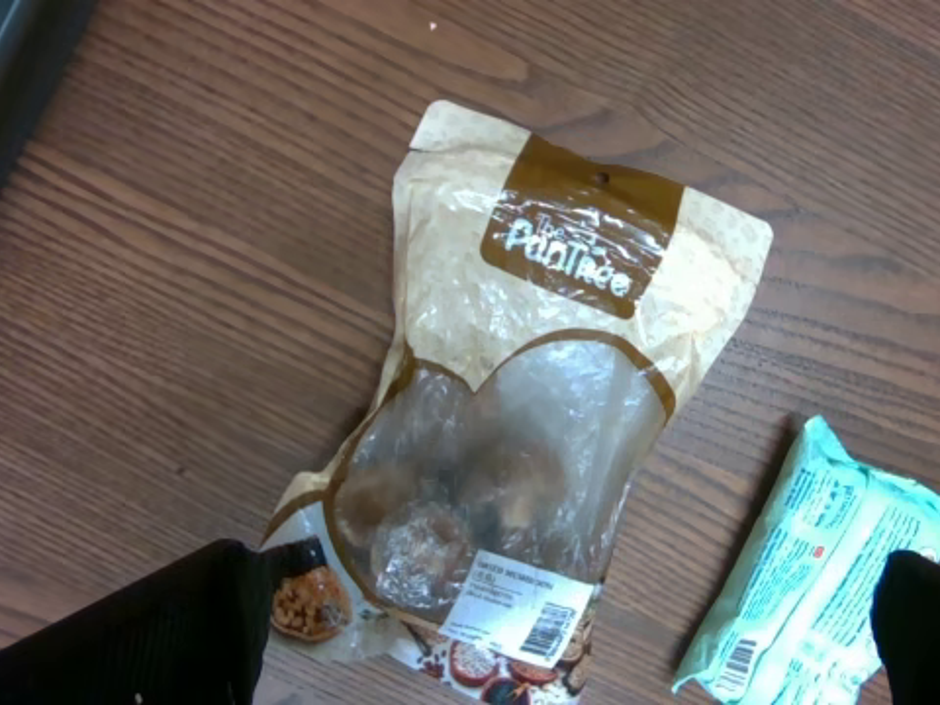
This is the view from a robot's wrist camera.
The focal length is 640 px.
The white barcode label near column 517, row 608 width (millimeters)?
About 47 millimeters, judging by the image.
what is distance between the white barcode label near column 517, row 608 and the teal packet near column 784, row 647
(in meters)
~0.114 meters
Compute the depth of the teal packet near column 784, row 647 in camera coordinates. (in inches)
Depth: 10.3 inches.
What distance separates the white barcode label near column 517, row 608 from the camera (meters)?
I'd say 0.236 meters.
